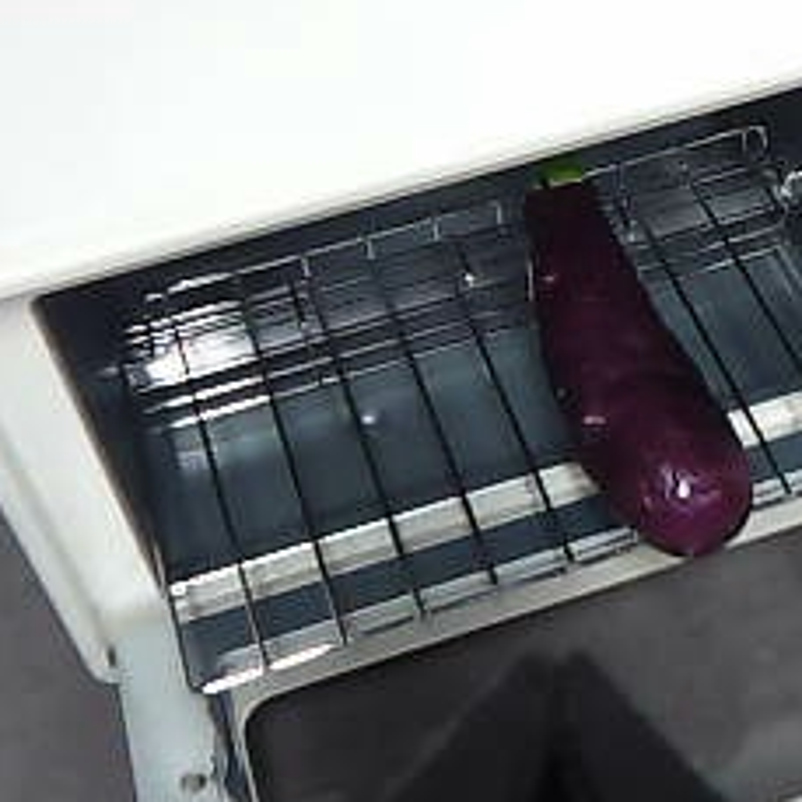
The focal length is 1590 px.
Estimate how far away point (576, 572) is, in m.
0.507
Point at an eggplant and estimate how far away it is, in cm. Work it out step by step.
Pixel: (653, 439)
Edge pixels: (560, 407), (674, 339)
Size in the image = √((674 − 560)² + (407 − 339)²) = 133 px
Actual size ≈ 4.0 cm
Distance = focal length × actual size / size in the image = 1590 × 4.0 / 133 = 47.8 cm
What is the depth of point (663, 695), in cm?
52.4
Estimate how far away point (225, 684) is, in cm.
48.0
